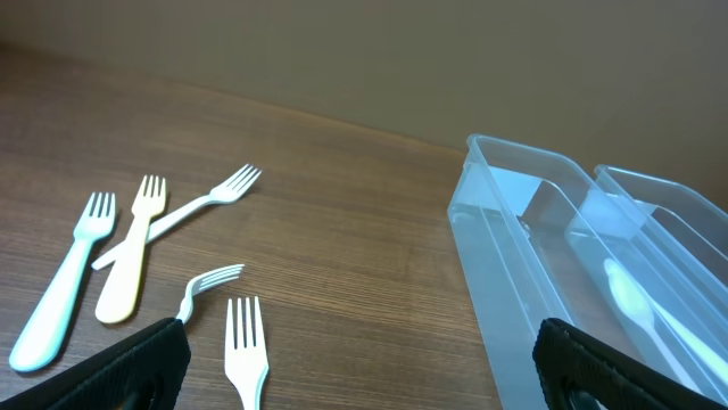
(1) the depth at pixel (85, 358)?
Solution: Roughly 0.221m
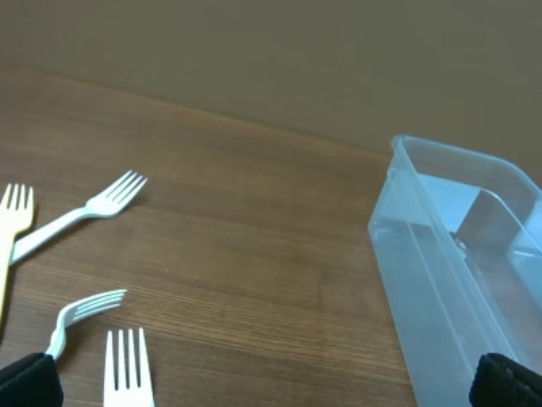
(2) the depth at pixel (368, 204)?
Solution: Roughly 0.495m
